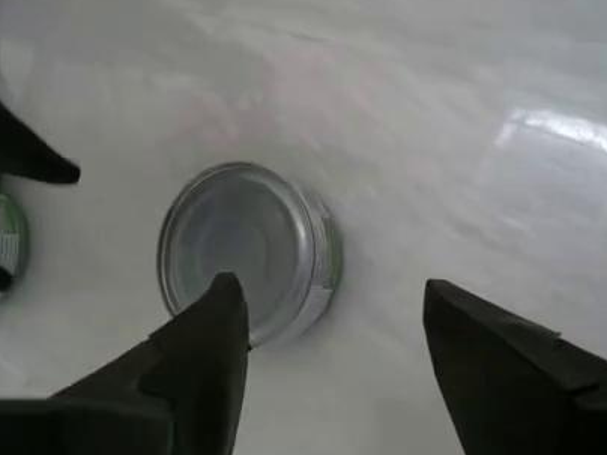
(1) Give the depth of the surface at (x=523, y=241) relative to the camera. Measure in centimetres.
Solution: 19.7 centimetres
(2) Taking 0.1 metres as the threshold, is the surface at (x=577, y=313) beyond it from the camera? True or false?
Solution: true
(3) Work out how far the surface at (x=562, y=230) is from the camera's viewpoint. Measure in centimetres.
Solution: 19.1 centimetres
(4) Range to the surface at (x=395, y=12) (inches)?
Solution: 9.2 inches
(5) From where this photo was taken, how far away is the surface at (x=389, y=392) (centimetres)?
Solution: 21.5 centimetres
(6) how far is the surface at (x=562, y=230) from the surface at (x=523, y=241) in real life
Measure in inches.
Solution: 0.6 inches
